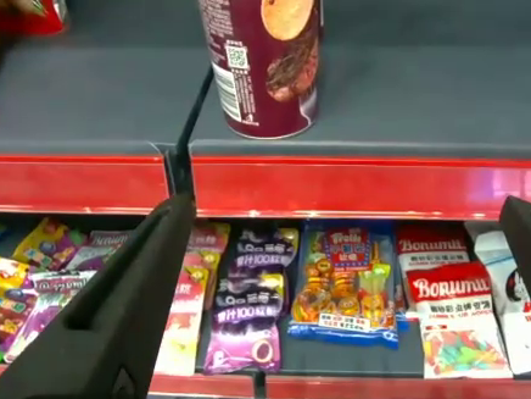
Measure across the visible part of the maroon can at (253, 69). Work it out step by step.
Physical size: about 6.3 cm
Endpoints: (213, 69), (318, 69)
Size in the image = 318 - 213 = 105 px
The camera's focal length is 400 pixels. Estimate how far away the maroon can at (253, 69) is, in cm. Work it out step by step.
Distance from the camera = focal length * physical size / size in the image = 400 * 6.3 / 105 = 24.0 cm
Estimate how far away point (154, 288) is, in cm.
9.4
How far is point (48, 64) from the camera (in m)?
0.33
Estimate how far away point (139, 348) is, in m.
0.09
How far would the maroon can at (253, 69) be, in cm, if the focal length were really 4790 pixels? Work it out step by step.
Distance from the camera = focal length * physical size / size in the image = 4790 * 6.3 / 105 = 287.4 cm
